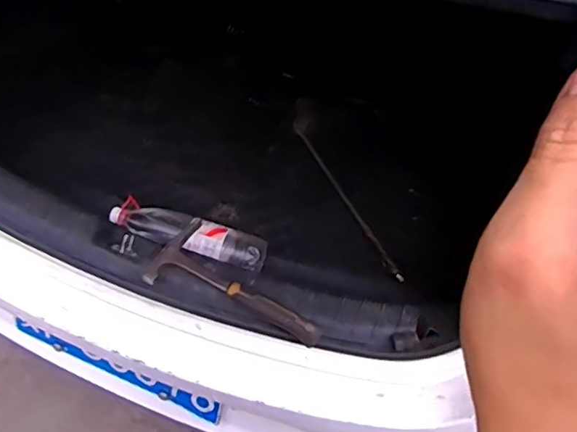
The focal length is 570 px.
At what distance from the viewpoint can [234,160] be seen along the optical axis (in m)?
1.31

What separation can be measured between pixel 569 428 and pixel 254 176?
1.12 metres

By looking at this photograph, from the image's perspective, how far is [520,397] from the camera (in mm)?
162

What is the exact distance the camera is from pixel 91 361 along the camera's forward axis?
1.06 m

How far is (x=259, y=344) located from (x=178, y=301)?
14.4 centimetres

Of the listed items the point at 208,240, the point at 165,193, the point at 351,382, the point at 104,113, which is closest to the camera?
the point at 351,382

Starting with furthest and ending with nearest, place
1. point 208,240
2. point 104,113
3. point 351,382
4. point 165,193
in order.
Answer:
point 104,113 > point 165,193 > point 208,240 > point 351,382

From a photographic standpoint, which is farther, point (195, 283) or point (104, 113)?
point (104, 113)

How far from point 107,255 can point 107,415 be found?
738mm

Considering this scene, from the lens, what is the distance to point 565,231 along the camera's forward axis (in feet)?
0.50

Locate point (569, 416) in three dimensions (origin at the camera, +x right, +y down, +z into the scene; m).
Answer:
(0.074, 0.053, 0.156)

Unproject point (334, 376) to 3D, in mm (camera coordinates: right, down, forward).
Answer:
(70, 243, 865)

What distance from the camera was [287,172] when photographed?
3.987 feet

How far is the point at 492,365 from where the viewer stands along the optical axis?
164 mm

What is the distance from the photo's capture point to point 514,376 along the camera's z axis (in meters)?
0.16

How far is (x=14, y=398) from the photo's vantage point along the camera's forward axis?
145.9 cm

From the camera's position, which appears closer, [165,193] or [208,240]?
[208,240]

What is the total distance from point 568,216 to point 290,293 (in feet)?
2.43

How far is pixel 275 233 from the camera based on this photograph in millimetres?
1178

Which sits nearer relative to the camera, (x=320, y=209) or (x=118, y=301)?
(x=118, y=301)

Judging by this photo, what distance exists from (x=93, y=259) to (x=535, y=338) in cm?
85.7

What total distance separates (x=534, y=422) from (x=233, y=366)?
0.75m

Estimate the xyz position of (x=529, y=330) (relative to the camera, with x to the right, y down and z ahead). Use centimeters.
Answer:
(6.3, 3.0, 15.3)
